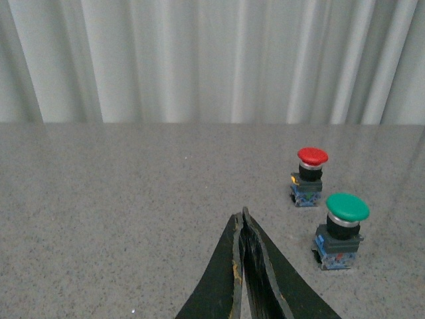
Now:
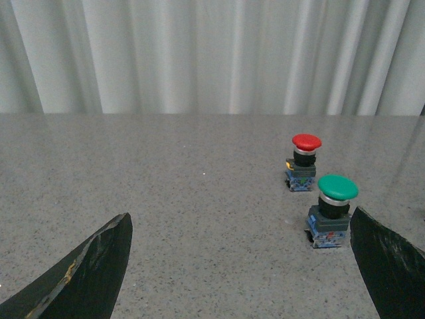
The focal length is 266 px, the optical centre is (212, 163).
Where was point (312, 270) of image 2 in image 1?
[321, 294]
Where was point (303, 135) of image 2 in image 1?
[309, 148]
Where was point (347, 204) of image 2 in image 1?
[357, 225]
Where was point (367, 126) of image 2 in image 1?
[372, 136]
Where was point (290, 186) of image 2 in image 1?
[295, 201]
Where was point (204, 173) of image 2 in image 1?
[206, 187]
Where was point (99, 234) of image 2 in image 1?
on the gripper
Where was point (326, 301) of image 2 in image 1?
out of view
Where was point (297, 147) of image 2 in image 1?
[303, 162]
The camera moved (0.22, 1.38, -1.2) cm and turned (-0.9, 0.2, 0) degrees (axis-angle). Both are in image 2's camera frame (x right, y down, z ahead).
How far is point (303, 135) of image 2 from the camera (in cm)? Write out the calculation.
Same point in image 1: (309, 148)
Lens distortion: small
Without the rotation = (309, 148) rotated by (0.9, -0.2, 0) degrees = (308, 144)
Parallax in y = 144 − 135 = 9 px, too small to triangulate
Depth by eye ≈ 36.3 cm
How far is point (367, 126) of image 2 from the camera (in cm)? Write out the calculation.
Same point in image 1: (372, 136)
Lens distortion: small
Without the rotation = (372, 136) rotated by (0.9, -0.2, 0) degrees = (371, 132)
Parallax in y = 132 − 126 = 6 px, too small to triangulate
Depth by eye ≈ 60.1 cm
